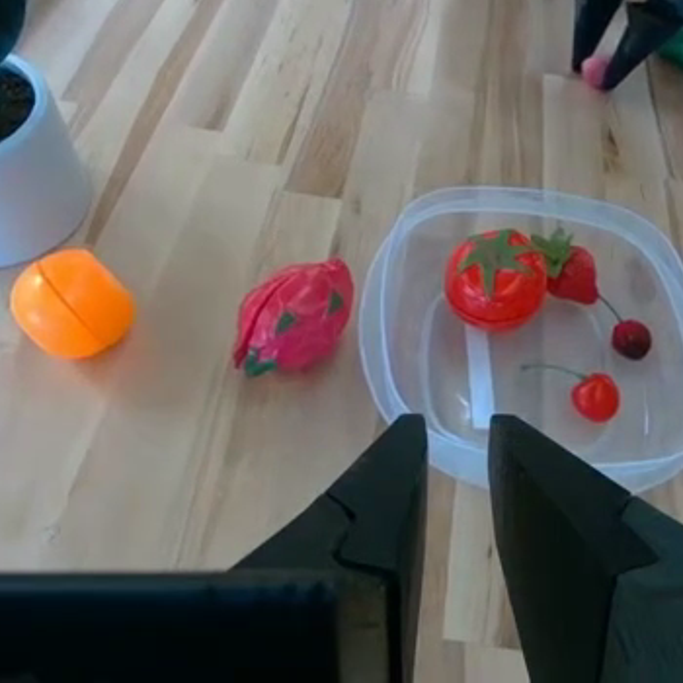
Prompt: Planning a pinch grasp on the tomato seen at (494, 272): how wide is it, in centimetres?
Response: Approximately 5.4 cm.

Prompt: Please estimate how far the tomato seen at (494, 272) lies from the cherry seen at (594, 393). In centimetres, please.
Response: Approximately 8.2 cm.

